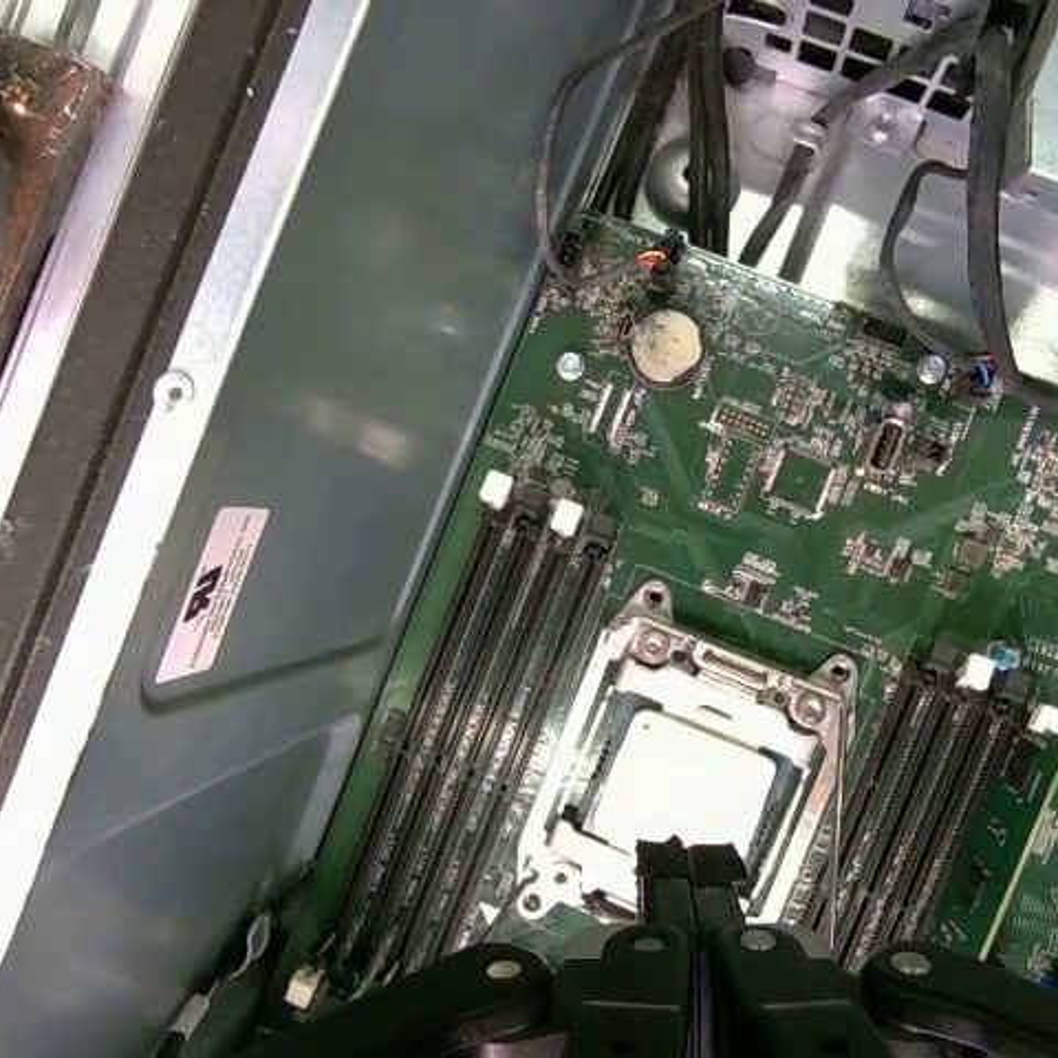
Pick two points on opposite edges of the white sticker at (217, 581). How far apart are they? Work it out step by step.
Actual size ≈ 3.0 cm
Edge pixels: (181, 677), (246, 508)
Apparent size = sqrt((246 - 181)^2 + (677 - 508)^2) = 181 px
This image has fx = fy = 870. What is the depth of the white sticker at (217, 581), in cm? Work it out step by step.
Distance = focal length * actual size / apparent size = 870 * 3.0 / 181 = 14.4 cm
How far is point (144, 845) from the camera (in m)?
0.155
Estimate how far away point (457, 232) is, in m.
0.185
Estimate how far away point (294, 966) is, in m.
0.251
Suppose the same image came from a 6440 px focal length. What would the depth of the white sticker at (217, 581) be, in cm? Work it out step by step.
Distance = focal length * actual size / apparent size = 6440 * 3.0 / 181 = 106.7 cm
